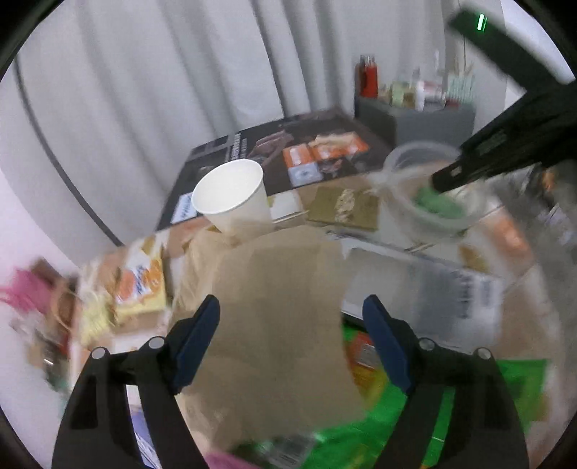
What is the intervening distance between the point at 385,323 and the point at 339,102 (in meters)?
0.931

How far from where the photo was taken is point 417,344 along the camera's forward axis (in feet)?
0.224

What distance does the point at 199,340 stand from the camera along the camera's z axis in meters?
0.083

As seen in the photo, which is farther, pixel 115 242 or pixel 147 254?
pixel 115 242

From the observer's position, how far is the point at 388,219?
22.9cm

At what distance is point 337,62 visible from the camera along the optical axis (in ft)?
2.055

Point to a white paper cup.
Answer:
(234, 198)

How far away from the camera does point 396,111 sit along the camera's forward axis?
60.4 cm

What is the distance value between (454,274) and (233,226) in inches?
7.79

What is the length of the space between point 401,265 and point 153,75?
87.9cm

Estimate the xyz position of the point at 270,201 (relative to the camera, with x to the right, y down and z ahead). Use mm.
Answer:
(-25, -57, 296)

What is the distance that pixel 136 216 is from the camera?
2.736ft

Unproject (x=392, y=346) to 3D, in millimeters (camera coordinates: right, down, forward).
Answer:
(40, 41, 74)

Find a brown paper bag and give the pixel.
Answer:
(281, 307)

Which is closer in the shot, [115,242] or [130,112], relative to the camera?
[130,112]

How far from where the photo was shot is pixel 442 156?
0.484 feet

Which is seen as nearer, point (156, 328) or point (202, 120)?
point (156, 328)

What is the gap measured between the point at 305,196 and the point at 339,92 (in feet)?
2.387

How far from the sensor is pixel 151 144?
68.1 centimetres
